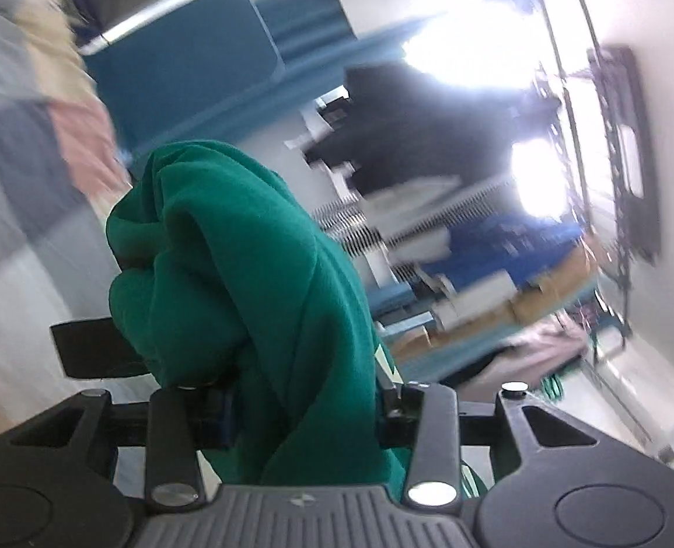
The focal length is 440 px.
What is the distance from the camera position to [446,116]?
1300 millimetres

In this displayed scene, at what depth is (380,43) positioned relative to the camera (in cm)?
192.3

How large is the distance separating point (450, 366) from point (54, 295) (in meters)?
1.56

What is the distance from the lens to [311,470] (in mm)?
105

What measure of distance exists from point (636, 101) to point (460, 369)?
1.51 meters

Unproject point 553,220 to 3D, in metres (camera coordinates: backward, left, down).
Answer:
(-1.589, -0.871, -0.209)

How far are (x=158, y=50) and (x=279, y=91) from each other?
0.92 metres

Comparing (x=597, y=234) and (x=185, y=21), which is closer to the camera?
(x=185, y=21)

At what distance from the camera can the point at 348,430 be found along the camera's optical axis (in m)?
0.10

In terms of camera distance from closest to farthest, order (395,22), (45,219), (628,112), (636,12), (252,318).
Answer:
(252,318) < (45,219) < (636,12) < (628,112) < (395,22)

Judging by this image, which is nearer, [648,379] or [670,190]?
[670,190]

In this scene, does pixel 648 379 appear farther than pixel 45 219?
Yes

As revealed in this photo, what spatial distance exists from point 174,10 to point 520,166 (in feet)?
5.06

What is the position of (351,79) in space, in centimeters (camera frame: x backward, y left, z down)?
(-171.1, -6.8, -81.9)

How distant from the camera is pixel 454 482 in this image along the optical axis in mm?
66

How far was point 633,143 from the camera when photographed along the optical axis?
168.4 cm

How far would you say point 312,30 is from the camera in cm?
188.6

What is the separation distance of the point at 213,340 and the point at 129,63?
1.35 metres

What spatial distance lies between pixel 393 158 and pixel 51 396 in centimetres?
119.5

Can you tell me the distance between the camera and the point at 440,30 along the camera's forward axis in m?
1.92

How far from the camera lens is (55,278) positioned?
0.44 m

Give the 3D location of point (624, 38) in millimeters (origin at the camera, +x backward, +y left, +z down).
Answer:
(-1435, -1329, -1042)

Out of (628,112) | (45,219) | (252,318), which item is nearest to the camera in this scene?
(252,318)
